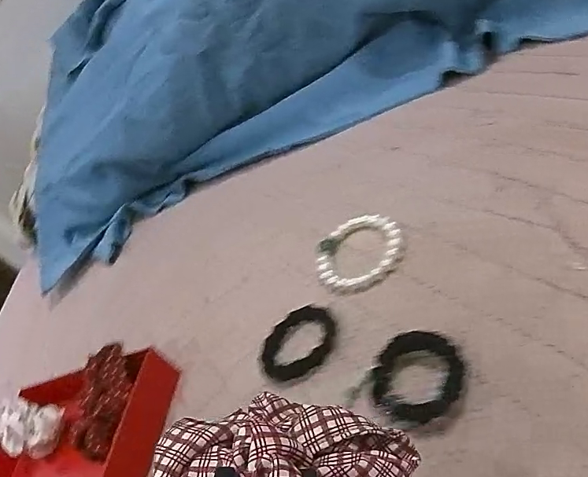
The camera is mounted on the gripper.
**Which is nearer in depth, point x=313, y=79 or point x=117, y=68? Answer in a sentence.**
Point x=313, y=79 sits closer.

**What's the range from the camera to point x=135, y=301? No need to be exact. Tell me briefly.**
Looks like 50 centimeters.

**How far away from the viewer does point x=403, y=345 sit? No need to be exact. Answer in a sentence.**
Point x=403, y=345 sits about 25 centimeters away.

**How far is point x=320, y=27 from me, looking through this camera? No need to be exact. Tell me briefly.**
Roughly 49 centimeters.

**Could you figure out which of point x=301, y=162 and point x=533, y=340 is farther away? Answer in a sentence.**
Point x=301, y=162 is further.

**Quick check: how far is point x=301, y=162 from point x=313, y=79? No need to be exact. Answer in a sentence.**
That's roughly 12 centimeters.

**Can you measure point x=533, y=340 to point x=403, y=345? No need to be exact. Tell me briefly.**
~7 centimeters

